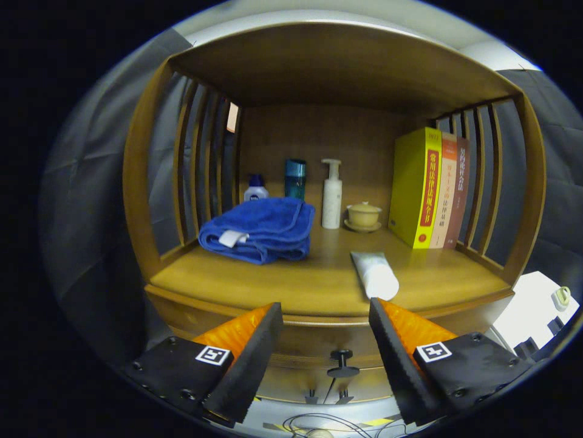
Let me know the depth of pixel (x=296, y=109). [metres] 0.461
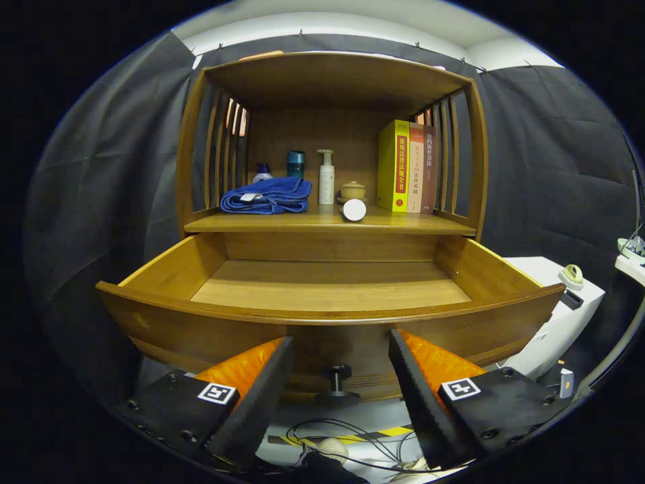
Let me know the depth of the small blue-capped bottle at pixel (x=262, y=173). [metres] 0.615
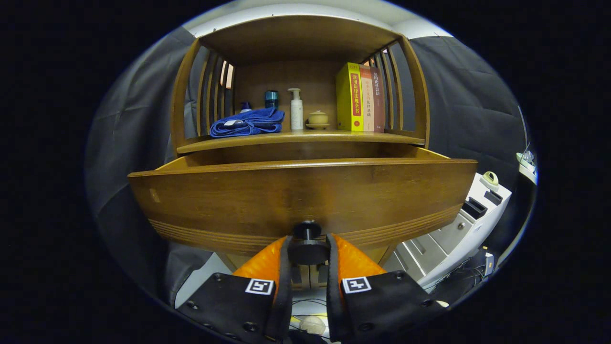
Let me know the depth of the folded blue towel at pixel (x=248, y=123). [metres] 0.323
